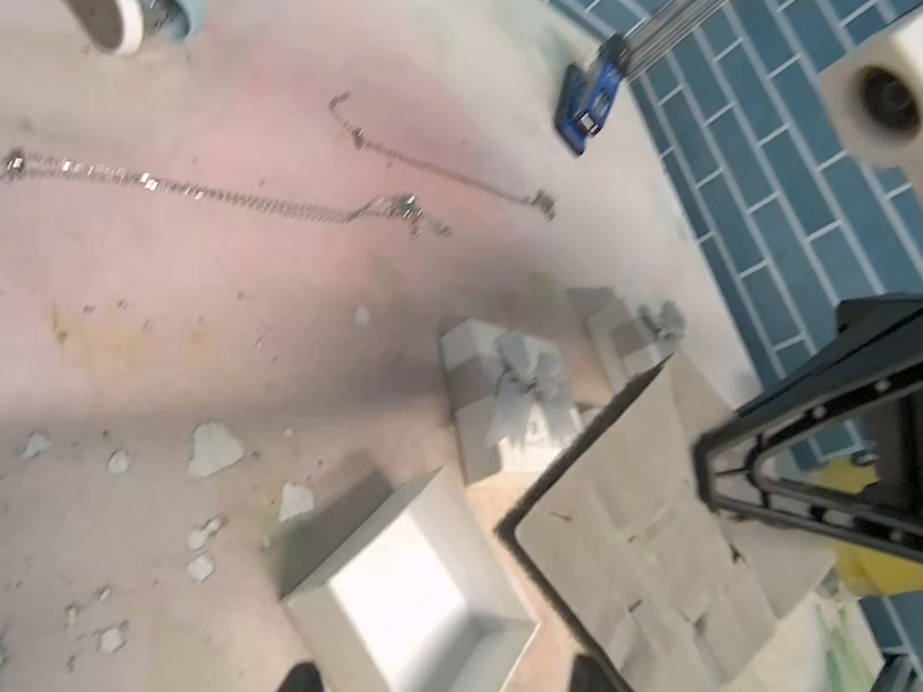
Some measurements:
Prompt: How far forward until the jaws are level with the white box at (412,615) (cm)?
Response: Something like 11 centimetres.

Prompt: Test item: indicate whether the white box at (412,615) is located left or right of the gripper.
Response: That's left.

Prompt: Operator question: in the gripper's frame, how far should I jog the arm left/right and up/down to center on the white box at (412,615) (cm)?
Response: It's 1 centimetre to the left and 12 centimetres down in the gripper's frame.

